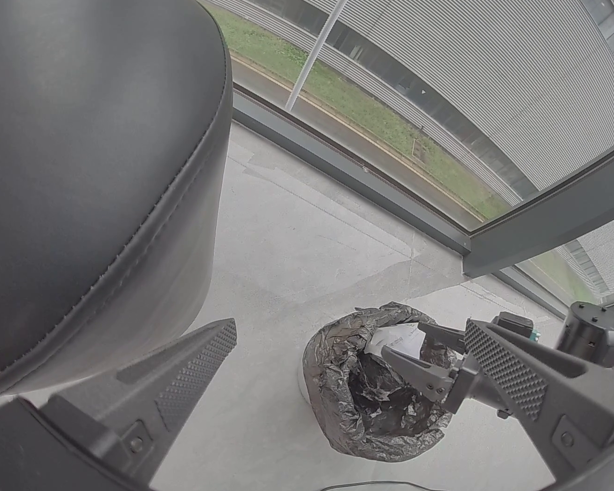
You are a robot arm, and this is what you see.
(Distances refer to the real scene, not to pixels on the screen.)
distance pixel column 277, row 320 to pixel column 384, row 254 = 34.3 cm
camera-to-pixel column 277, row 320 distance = 50.7 cm
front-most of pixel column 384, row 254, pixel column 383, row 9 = Pixel column 383, row 9
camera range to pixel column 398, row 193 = 70.7 cm
